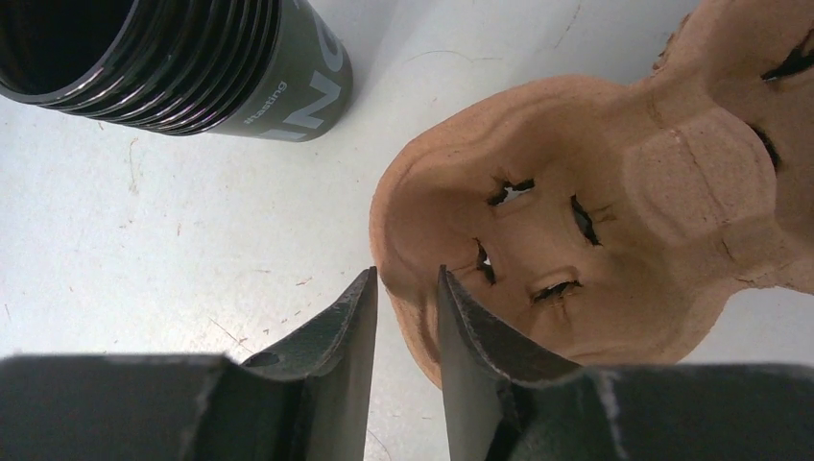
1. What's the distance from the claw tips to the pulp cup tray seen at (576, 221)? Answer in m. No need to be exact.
Distance from the claw tips to the pulp cup tray seen at (576, 221) is estimated at 0.07 m.
